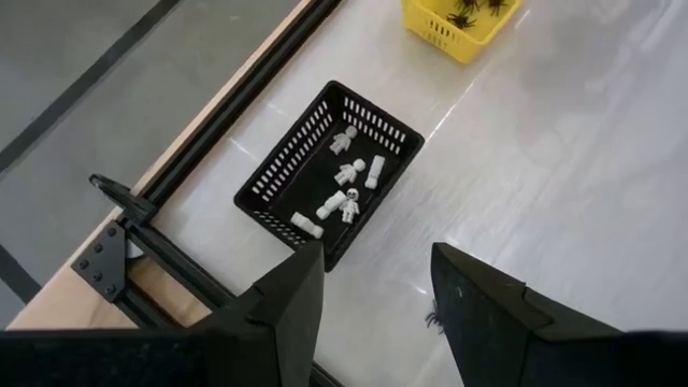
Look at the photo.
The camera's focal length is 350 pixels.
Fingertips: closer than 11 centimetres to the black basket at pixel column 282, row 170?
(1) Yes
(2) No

2

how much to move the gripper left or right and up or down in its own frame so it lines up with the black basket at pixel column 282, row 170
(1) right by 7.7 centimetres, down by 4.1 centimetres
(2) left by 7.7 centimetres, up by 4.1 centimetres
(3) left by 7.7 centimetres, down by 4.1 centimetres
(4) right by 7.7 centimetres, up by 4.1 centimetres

3

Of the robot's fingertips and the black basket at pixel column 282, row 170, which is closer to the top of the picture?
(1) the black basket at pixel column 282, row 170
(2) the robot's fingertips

1

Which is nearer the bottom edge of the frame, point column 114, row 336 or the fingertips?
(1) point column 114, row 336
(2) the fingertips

1

